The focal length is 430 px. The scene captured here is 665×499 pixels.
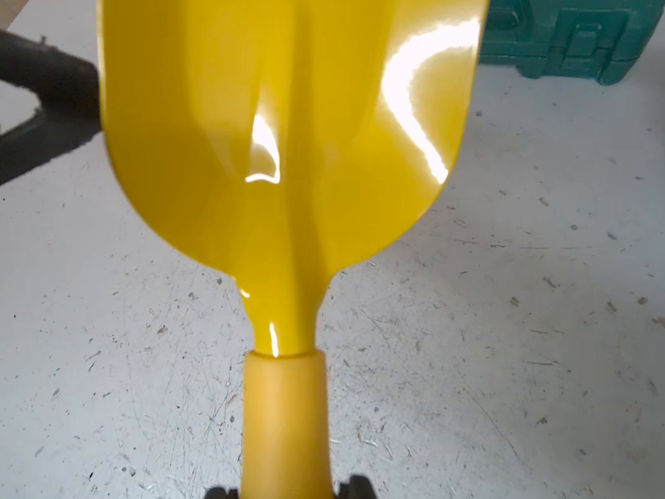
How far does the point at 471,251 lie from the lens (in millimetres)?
301

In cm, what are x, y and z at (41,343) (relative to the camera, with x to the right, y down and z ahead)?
(-23.7, 7.1, 31.7)

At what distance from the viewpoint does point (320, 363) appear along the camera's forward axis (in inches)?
3.38

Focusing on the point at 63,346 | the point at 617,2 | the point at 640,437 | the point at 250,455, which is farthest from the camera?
the point at 63,346

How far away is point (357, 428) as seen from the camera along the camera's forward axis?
26.6 cm

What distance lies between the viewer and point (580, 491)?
0.24 m

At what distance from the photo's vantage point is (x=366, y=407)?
27.0cm

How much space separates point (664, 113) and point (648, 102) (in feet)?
0.04

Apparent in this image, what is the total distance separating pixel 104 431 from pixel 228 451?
9.7cm

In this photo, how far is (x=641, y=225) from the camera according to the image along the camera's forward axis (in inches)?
11.56

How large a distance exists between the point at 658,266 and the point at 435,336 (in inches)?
5.30

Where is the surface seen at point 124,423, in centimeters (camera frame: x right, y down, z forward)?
(-14.9, 11.6, 28.4)

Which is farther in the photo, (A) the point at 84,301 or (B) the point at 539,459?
(A) the point at 84,301

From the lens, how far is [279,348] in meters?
0.08

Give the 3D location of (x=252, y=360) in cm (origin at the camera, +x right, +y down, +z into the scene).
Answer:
(-1.6, 2.1, 8.3)

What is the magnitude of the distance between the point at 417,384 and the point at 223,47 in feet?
0.76

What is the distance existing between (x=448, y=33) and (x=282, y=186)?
44 mm

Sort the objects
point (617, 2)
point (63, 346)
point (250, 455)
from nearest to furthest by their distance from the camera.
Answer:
point (250, 455) < point (617, 2) < point (63, 346)

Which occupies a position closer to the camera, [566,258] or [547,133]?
[566,258]

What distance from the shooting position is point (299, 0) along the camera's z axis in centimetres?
8.7

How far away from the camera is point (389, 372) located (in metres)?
0.28

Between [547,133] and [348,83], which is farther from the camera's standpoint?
[547,133]

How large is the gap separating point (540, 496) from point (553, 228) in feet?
0.50
